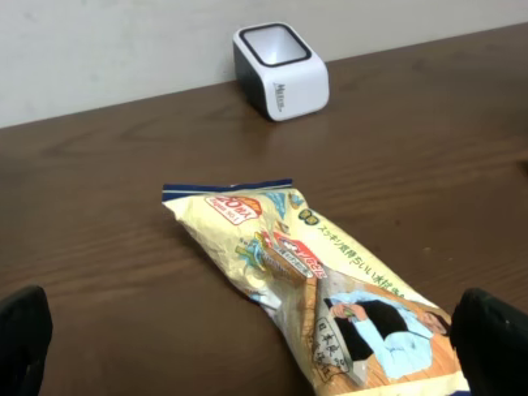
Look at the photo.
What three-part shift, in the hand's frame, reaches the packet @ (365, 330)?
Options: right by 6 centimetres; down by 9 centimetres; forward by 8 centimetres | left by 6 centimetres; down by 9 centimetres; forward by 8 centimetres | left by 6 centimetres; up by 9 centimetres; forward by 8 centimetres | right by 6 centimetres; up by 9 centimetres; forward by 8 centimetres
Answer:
right by 6 centimetres; down by 9 centimetres; forward by 8 centimetres
